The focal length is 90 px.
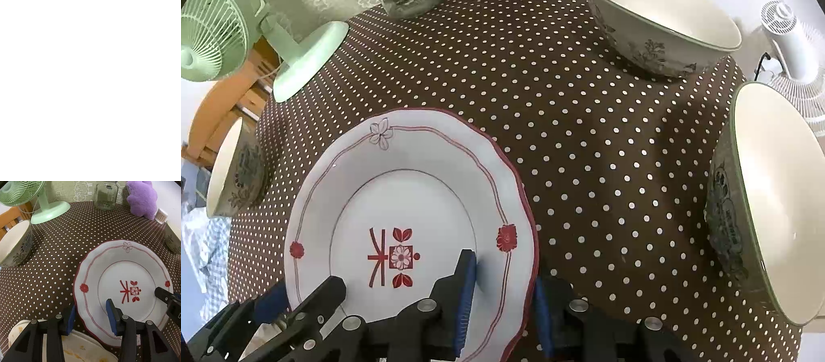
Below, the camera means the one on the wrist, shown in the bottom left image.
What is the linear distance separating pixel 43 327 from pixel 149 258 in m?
0.184

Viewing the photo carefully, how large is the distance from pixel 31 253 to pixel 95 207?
0.835 ft

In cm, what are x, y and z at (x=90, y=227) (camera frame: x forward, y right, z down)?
(20.1, -0.1, -11.4)

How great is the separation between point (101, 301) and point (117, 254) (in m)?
0.082

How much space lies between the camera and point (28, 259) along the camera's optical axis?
0.163 meters

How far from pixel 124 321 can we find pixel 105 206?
309mm

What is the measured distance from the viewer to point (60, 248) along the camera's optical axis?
0.566 feet

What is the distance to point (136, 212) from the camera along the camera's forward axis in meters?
0.229

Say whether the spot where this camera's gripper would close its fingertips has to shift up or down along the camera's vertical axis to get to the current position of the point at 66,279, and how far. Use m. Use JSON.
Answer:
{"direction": "up", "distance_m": 0.029}

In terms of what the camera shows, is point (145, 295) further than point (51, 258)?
No

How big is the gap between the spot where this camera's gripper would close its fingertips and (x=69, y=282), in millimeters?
45

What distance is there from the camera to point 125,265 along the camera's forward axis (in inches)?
5.62

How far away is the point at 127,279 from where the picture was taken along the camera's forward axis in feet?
0.441

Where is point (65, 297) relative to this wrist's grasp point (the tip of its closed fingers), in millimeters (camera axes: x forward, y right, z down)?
(3, -42, -2)

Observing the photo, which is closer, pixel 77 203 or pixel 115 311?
pixel 115 311

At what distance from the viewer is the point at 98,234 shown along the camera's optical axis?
0.621 ft

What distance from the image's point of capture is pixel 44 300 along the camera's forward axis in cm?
12.7

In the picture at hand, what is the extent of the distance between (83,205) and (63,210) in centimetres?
8.8

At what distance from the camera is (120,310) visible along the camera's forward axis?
0.272ft

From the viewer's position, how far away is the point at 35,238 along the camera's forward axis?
0.193 m

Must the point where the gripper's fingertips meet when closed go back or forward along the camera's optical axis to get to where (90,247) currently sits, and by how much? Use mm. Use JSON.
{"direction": "forward", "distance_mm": 44}

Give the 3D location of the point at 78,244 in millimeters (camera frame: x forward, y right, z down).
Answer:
(176, -26, -58)

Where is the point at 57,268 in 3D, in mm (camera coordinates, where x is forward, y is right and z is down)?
(152, -61, -7)

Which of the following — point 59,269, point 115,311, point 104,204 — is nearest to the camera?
point 115,311

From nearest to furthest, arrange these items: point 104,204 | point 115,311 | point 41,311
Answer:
point 115,311, point 41,311, point 104,204

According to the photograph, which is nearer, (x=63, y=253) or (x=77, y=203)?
(x=63, y=253)

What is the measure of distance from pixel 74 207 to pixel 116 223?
182mm
